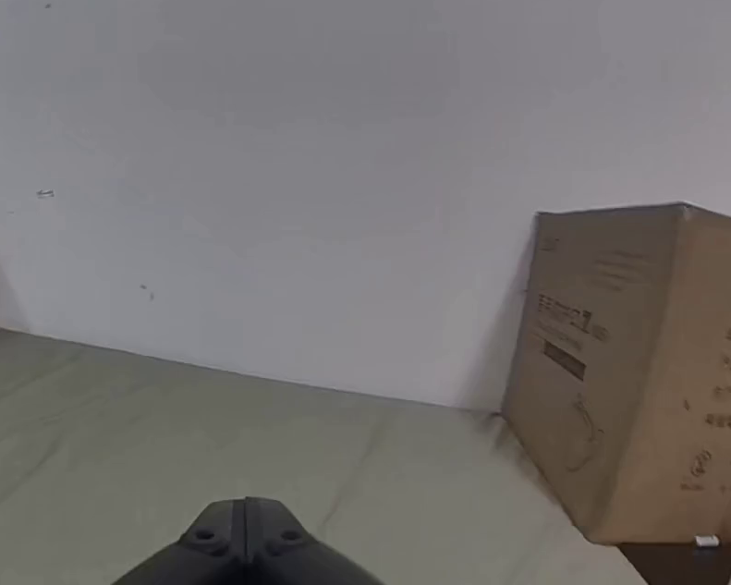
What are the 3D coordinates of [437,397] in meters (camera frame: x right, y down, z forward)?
(0.184, 0.259, 1.295)

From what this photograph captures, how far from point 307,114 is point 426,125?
28.6 centimetres

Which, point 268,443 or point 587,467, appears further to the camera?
point 268,443

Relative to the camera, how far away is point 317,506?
0.69 metres

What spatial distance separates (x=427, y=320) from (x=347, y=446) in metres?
0.45

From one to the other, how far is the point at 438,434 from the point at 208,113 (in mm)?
916

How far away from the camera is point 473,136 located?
1.23 metres

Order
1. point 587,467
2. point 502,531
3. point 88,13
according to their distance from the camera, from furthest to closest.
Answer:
1. point 88,13
2. point 587,467
3. point 502,531

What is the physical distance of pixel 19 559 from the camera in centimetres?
41.2

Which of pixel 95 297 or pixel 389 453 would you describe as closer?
pixel 389 453

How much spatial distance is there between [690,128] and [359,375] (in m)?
1.11

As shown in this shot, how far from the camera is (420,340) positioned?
128.0 cm

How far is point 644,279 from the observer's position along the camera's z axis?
2.408 ft

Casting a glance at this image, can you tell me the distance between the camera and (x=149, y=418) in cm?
86.5

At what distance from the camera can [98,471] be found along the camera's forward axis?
0.64 metres

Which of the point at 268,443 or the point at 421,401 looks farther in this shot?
the point at 421,401

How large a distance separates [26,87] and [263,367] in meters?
1.02

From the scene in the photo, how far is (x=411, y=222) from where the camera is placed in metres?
1.25

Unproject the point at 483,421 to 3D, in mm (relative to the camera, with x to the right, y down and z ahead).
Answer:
(284, 297, 1201)

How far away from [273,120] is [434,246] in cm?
49.0

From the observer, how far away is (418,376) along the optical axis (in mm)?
1288

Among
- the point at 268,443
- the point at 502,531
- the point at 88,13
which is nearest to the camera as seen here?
the point at 502,531

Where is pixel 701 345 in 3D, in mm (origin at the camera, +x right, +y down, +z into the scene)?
(489, 73, 669)
